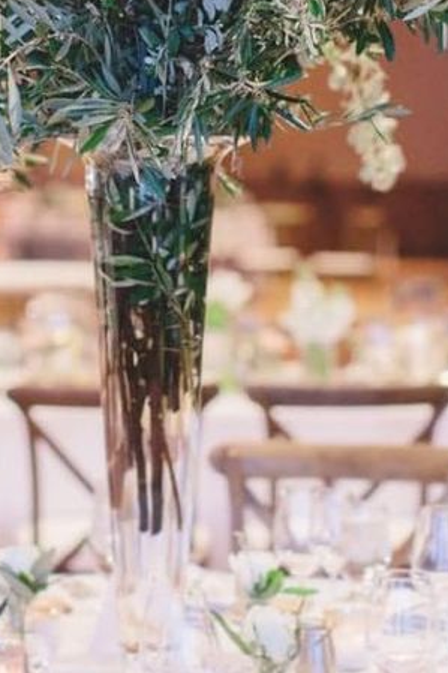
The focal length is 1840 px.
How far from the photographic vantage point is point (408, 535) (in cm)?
418

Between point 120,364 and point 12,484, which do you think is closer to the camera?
point 120,364

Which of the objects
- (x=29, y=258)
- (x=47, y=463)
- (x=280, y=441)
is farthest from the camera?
(x=29, y=258)

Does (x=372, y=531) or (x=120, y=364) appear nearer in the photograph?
(x=120, y=364)

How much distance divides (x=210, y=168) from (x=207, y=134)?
12 cm

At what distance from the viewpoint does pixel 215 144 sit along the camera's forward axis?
2334mm

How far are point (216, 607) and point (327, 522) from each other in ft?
0.75

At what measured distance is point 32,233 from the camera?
12883 mm

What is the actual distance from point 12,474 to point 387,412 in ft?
3.32

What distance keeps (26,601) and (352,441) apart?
249cm

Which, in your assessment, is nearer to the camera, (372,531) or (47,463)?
(372,531)

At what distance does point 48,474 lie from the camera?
496 cm

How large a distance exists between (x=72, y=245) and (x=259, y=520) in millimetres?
8235

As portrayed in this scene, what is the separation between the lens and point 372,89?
2636 millimetres

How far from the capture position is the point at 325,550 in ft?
9.17

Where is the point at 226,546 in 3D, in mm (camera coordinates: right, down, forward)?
(6, 517, 4652)

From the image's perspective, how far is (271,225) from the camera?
16005 mm

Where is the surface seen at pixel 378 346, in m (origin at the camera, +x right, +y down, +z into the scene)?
(0.47, 0.03, 5.66)

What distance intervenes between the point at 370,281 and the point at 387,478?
12.1 metres

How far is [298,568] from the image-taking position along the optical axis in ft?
9.16

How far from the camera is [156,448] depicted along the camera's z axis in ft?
7.78

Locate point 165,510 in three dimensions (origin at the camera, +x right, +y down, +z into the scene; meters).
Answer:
(-0.08, 0.22, 2.40)

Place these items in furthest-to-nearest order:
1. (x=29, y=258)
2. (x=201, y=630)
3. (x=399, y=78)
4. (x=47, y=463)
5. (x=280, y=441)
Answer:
(x=399, y=78) → (x=29, y=258) → (x=47, y=463) → (x=280, y=441) → (x=201, y=630)
